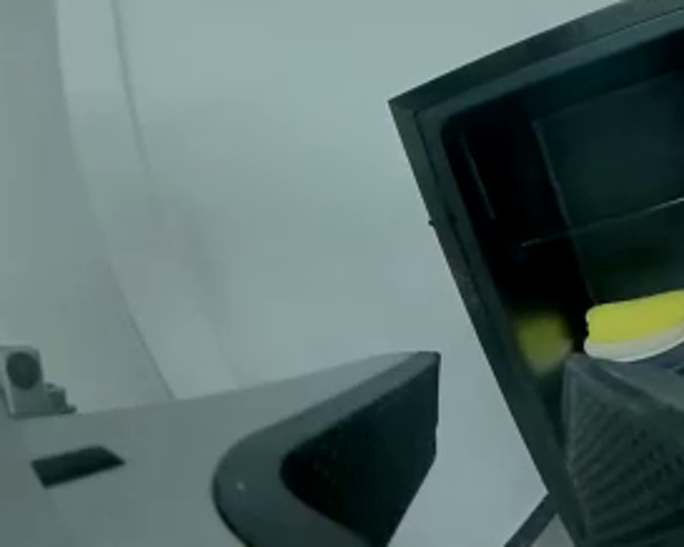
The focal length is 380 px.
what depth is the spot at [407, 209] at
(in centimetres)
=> roughly 74.4 cm
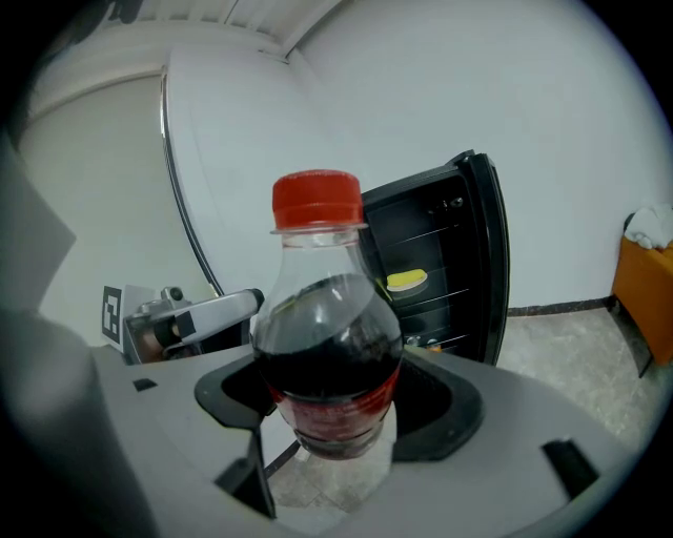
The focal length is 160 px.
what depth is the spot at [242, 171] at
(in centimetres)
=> roughly 58.6 cm
